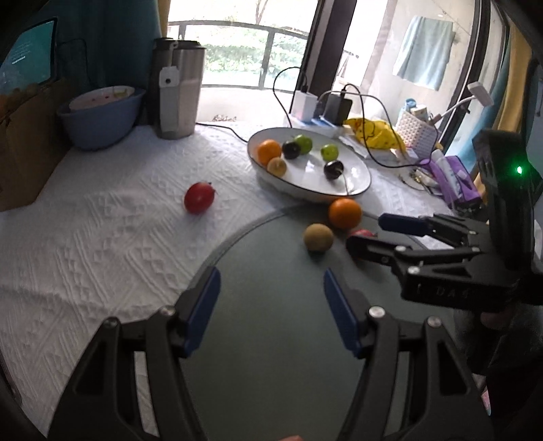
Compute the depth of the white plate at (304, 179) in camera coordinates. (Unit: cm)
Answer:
26.5 cm
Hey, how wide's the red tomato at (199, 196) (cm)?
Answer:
3.2 cm
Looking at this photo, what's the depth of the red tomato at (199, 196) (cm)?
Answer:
18.5 cm
